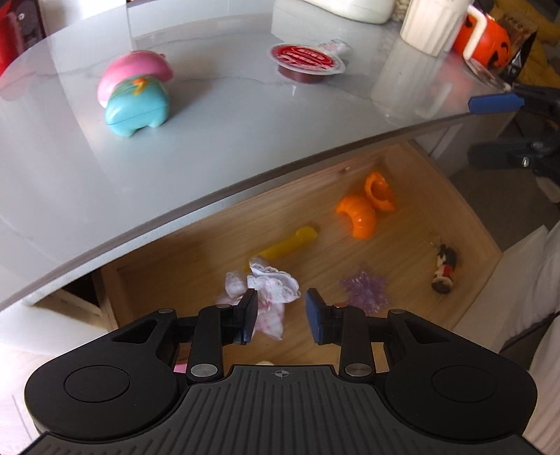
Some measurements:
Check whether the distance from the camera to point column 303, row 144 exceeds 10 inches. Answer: no
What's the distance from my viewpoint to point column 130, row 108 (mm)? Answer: 108 millimetres
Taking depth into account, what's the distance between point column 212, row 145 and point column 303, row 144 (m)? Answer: 0.048 metres
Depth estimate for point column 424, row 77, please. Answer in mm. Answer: 225 millimetres
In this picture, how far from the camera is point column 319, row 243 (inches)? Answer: 11.8 inches
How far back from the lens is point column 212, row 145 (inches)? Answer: 5.0 inches
